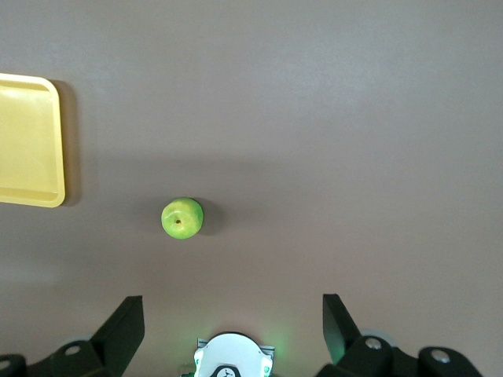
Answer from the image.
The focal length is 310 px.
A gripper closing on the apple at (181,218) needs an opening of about 80 millimetres.
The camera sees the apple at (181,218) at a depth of 584 millimetres.
